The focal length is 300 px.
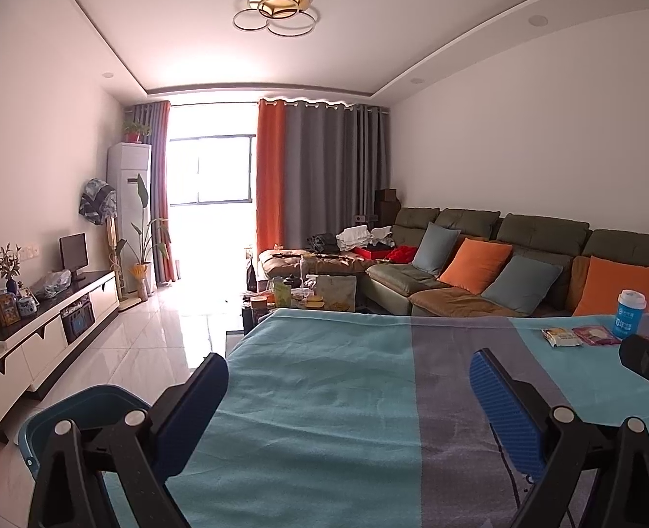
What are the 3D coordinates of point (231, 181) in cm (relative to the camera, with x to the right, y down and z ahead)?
(-122.0, -107.5, 369.9)

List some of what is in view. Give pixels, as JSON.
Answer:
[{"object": "white TV cabinet", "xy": [43, 328]}, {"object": "teal bin", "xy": [85, 410]}]

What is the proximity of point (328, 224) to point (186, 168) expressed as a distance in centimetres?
204.7

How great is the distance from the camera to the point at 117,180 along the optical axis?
265.3cm

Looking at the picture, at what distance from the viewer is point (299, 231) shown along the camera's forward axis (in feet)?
12.48

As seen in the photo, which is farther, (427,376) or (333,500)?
(427,376)

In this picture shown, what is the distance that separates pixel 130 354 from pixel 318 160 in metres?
3.09

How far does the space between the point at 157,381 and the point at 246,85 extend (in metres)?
3.22

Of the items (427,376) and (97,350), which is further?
(97,350)

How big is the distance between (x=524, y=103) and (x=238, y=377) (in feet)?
8.31

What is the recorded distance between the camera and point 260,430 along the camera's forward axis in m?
0.21

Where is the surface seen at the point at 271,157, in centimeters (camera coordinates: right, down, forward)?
(-68.5, -133.7, 358.8)

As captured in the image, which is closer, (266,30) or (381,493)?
(381,493)

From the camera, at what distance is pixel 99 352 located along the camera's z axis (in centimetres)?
167.1

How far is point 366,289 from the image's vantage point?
249.5 cm

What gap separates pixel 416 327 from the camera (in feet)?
1.36

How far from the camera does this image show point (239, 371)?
0.30 metres

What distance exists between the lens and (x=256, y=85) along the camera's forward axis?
3.09 metres
